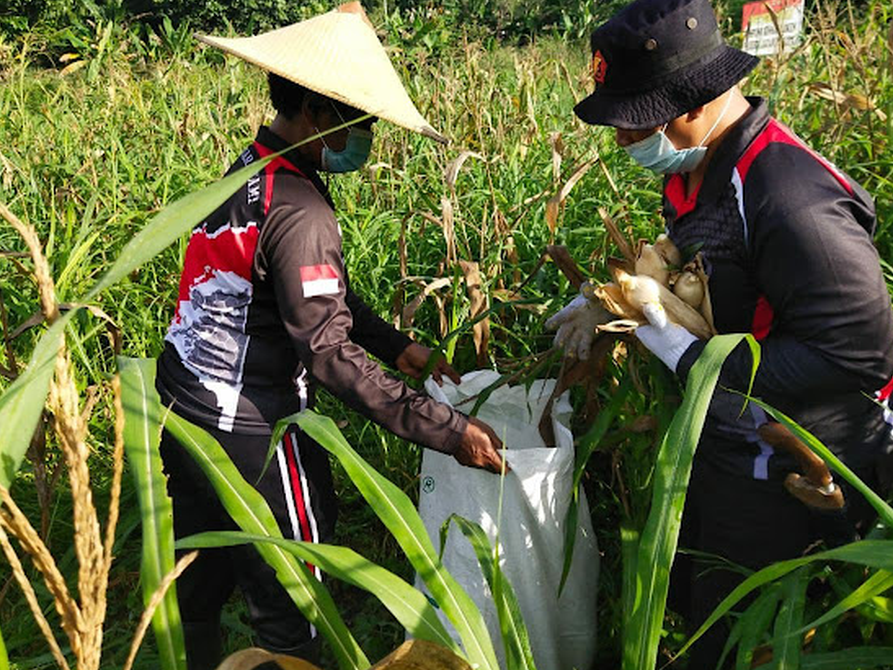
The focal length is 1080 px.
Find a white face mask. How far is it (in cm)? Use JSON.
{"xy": [668, 152], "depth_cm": 190.1}
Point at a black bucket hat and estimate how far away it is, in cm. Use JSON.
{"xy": [660, 61], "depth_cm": 183.4}
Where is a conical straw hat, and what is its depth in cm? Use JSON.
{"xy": [332, 64], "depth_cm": 206.2}
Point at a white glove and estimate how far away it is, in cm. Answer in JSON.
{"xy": [665, 337], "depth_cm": 184.2}
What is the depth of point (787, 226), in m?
1.704
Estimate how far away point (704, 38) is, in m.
1.837
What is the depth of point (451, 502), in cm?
211.1
